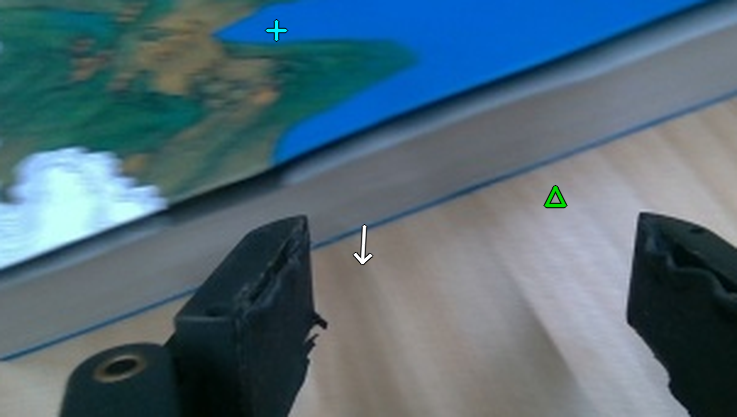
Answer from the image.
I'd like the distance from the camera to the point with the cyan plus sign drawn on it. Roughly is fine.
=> 127 millimeters
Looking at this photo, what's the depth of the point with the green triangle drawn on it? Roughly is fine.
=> 139 millimeters
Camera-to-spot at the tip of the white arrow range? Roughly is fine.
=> 134 millimeters
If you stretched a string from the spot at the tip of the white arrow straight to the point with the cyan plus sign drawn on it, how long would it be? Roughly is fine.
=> 59 millimeters
